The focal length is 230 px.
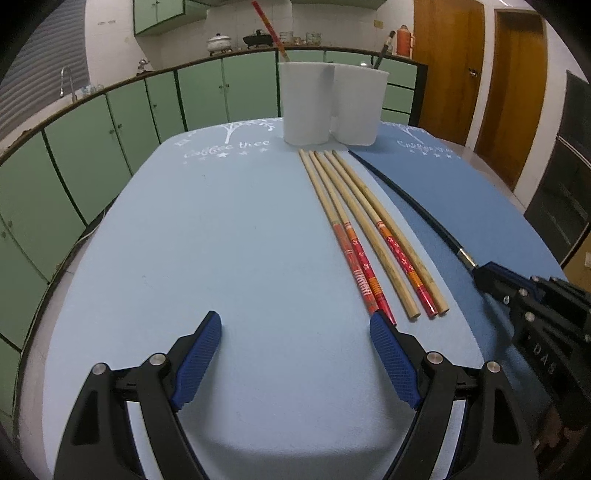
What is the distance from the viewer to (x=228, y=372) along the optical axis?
0.343 feet

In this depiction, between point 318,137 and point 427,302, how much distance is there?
0.26 m

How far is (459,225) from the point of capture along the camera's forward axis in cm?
18.5

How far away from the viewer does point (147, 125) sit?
4.114 feet

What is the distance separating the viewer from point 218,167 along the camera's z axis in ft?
0.84

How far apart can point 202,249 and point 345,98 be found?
0.875 feet

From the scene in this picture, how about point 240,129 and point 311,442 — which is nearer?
point 311,442

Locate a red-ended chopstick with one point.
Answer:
(269, 28)

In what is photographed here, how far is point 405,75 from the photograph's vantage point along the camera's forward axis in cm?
122.0

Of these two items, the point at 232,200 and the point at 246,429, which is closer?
the point at 246,429

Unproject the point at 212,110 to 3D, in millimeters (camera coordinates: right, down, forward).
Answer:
(-756, -1273, 1658)

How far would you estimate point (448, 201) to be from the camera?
0.698ft

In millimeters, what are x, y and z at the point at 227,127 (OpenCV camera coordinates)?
(-129, -235, 368)

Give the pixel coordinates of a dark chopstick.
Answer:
(382, 52)

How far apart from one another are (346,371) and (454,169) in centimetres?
34.2

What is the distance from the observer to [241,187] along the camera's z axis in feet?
0.73

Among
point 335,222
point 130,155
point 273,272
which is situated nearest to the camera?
point 273,272

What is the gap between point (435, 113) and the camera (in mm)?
1805

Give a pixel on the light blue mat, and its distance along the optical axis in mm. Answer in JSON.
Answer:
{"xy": [185, 240], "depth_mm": 171}

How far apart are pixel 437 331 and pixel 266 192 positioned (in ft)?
0.62
